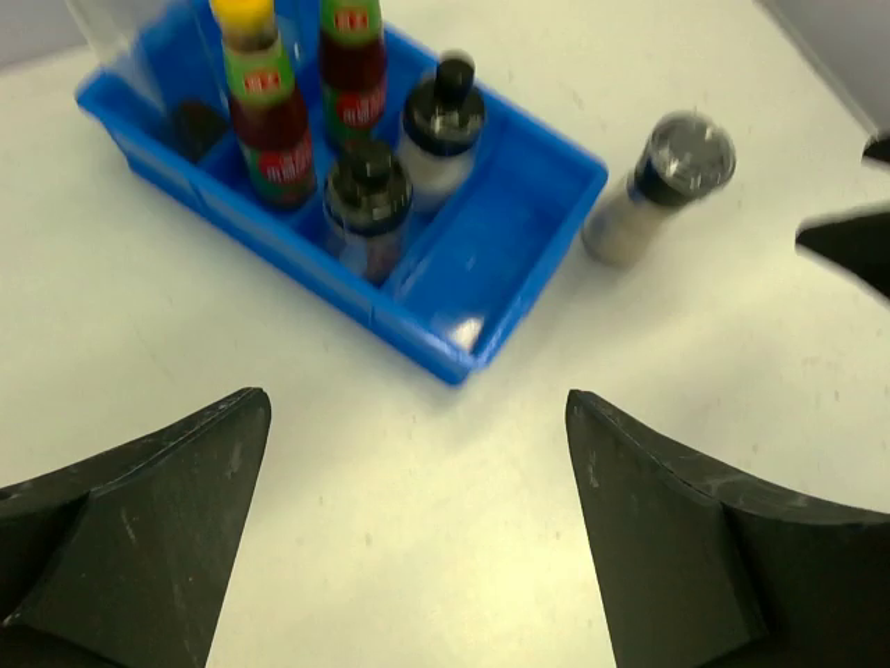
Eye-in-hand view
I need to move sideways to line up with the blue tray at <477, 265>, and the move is 1.6 in right.
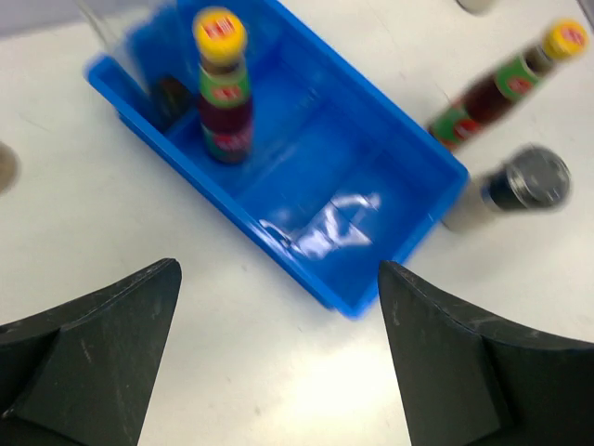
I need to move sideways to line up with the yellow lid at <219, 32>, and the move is 1.8 in left.
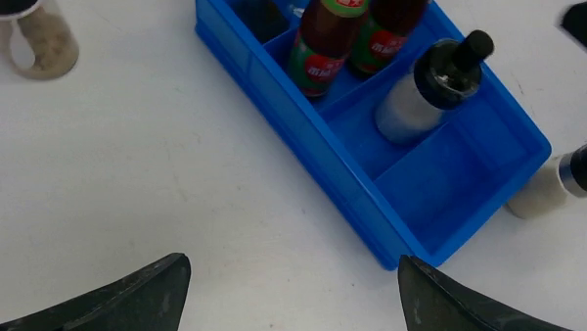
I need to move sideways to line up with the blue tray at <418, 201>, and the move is 5.1 in right.
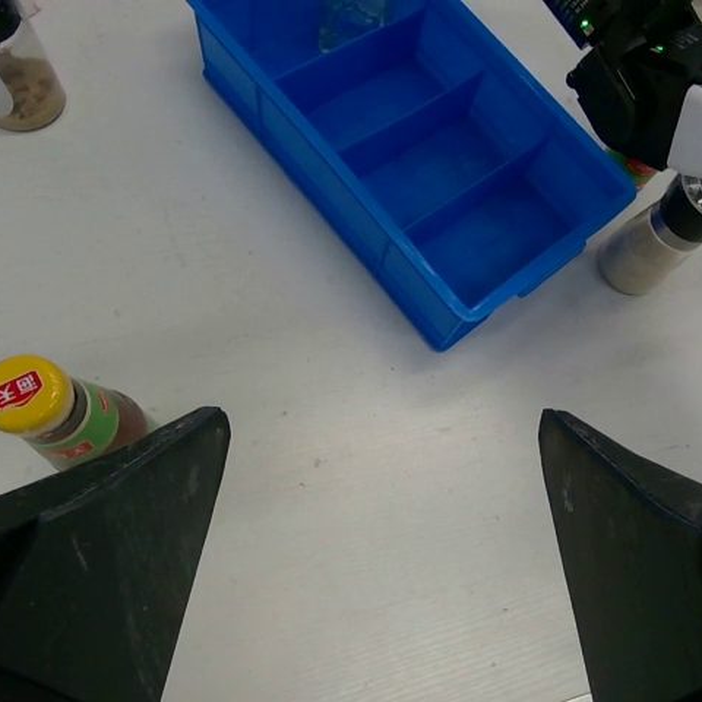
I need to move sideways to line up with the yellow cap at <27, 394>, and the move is 5.8 in left.
